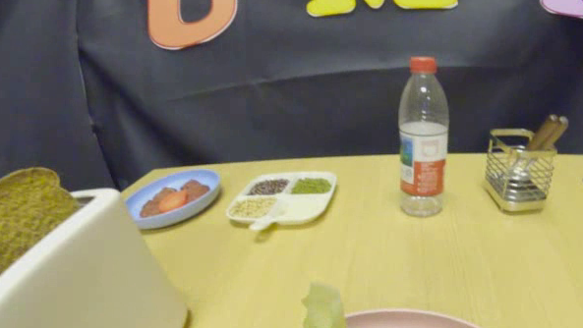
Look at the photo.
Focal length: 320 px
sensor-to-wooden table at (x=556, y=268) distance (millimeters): 237
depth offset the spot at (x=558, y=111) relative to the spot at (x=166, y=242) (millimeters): 146
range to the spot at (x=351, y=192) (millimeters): 518
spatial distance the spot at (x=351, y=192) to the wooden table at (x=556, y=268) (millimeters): 345
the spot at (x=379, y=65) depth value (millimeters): 707
